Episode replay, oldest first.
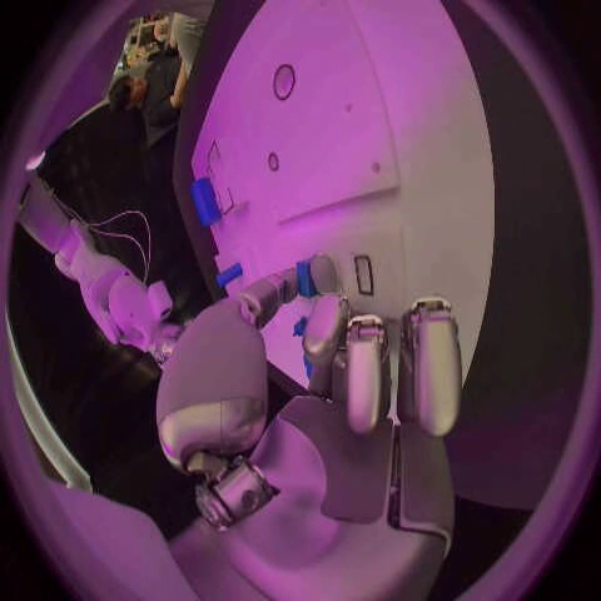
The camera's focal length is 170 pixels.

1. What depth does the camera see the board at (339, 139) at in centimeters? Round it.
8 cm
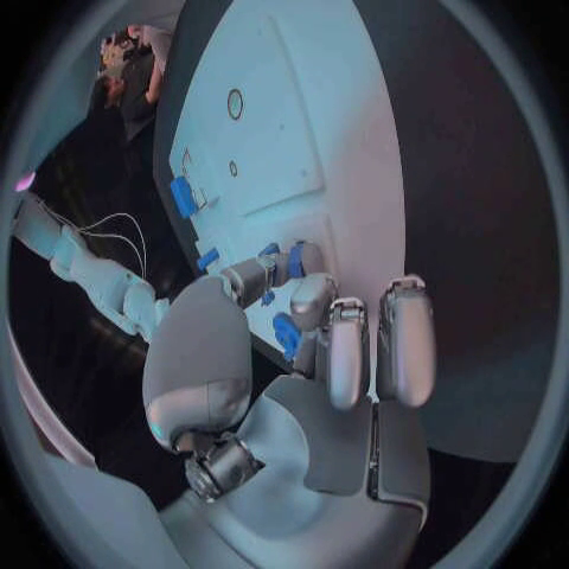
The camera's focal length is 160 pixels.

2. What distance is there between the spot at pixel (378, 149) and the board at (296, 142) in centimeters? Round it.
5 cm
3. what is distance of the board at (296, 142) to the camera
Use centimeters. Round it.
9 cm
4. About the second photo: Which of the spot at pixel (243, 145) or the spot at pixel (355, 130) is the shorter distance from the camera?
The spot at pixel (355, 130)
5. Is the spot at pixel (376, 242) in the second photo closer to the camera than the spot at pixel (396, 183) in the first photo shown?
No
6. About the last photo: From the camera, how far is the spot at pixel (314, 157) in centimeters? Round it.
9 cm
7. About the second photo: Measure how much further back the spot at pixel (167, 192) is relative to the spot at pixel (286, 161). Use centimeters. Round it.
30 cm
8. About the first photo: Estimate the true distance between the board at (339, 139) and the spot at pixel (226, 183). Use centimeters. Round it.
14 cm
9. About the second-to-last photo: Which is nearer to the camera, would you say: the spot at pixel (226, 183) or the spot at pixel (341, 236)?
The spot at pixel (341, 236)
